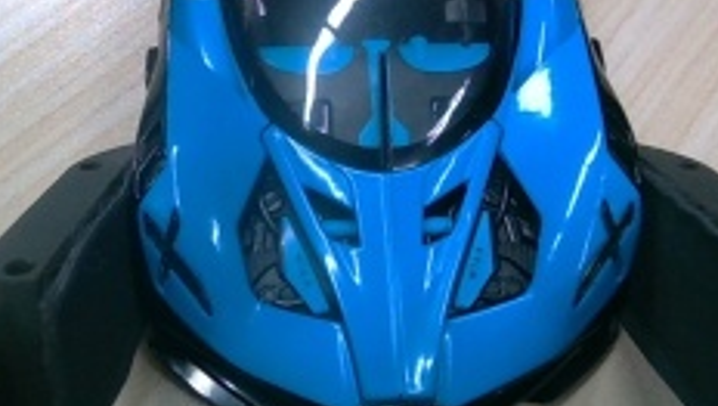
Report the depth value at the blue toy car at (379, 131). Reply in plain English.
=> Along the camera's viewing axis, the blue toy car at (379, 131) is 81 millimeters out.
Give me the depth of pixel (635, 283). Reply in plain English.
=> The estimated depth of pixel (635, 283) from the camera is 89 millimeters.
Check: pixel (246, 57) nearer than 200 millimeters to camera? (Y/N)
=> Y
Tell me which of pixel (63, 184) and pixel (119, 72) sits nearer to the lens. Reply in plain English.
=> When pixel (63, 184) and pixel (119, 72) are compared by distance to the camera, the closer is pixel (63, 184).
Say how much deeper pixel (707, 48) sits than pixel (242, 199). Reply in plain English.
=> The offset in depth of pixel (707, 48) relative to pixel (242, 199) is 54 millimeters.
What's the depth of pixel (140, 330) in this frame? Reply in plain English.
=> The camera is separated from pixel (140, 330) by 85 millimeters.
